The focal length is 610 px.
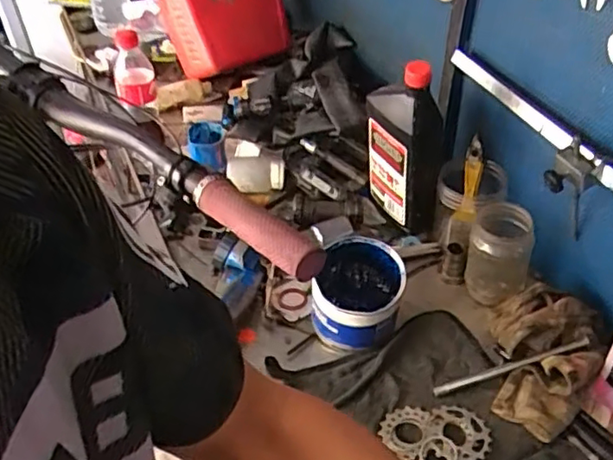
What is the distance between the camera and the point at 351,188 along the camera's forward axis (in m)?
0.868

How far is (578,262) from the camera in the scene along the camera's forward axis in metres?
0.705

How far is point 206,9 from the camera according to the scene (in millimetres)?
1084

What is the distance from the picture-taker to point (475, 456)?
0.588 meters

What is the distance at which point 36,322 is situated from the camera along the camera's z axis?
23.9cm

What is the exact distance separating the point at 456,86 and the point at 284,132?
0.297 metres

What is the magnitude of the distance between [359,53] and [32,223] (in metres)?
0.869

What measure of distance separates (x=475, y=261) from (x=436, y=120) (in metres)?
0.177

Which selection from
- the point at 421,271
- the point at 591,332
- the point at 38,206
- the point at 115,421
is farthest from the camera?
the point at 421,271

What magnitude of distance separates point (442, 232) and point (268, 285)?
243 millimetres

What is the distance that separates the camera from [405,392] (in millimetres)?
648

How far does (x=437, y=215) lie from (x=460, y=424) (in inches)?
11.58

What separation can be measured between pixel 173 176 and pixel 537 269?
480 mm

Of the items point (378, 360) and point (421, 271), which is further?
point (421, 271)

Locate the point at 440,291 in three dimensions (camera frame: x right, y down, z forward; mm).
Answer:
(174, 79, 763)

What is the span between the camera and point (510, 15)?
674mm

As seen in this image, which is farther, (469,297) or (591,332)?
(469,297)

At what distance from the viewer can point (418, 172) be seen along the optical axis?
2.470 feet

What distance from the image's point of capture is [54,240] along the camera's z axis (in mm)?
245

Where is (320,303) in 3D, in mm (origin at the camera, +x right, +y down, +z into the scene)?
(18, 77, 649)

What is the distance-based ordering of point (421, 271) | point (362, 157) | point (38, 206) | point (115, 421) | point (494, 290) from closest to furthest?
point (38, 206) < point (115, 421) < point (494, 290) < point (421, 271) < point (362, 157)

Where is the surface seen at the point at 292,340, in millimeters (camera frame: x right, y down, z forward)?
(-12, 127, 714)
